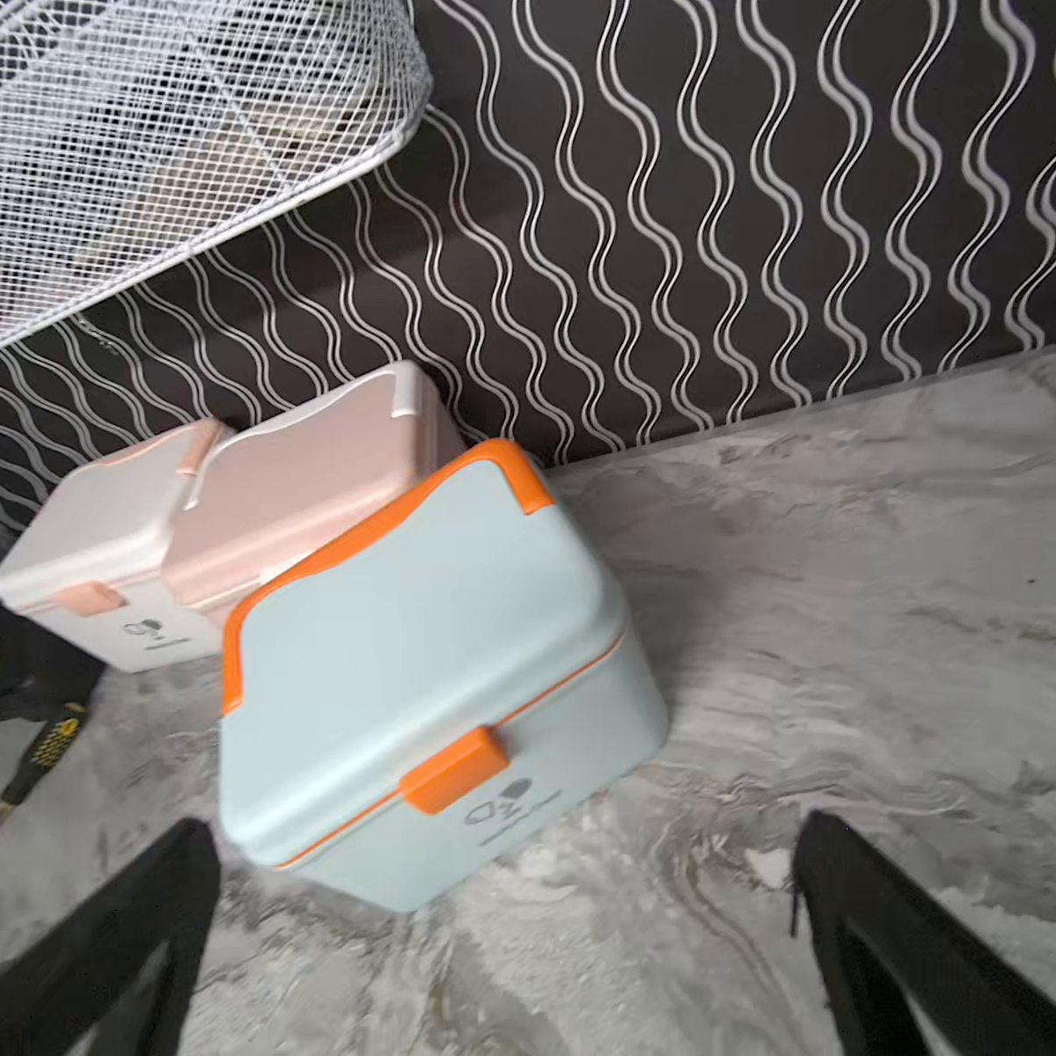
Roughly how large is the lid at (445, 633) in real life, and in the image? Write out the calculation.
True size ≈ 21.0 cm
Edges: (221, 785), (583, 541)
Size in the image = √((583 − 221)² + (785 − 541)²) = 437 px
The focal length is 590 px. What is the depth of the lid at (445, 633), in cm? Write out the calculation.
Depth = focal length × true size ÷ size in the image = 590 × 21.0 ÷ 437 = 28.4 cm
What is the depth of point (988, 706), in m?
0.316
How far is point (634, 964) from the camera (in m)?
0.307
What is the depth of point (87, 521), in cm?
53.2
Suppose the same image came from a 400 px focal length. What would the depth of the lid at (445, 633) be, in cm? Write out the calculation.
Depth = focal length × true size ÷ size in the image = 400 × 21.0 ÷ 437 = 19.2 cm
